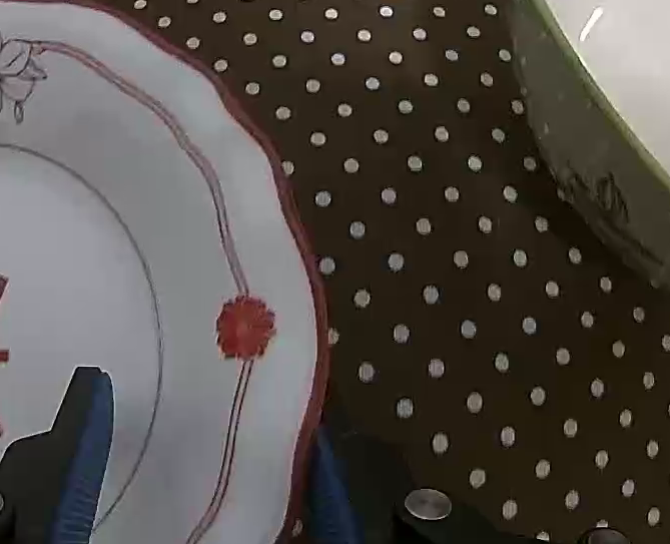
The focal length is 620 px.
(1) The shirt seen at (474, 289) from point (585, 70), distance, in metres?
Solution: I can't find the shirt in this picture.
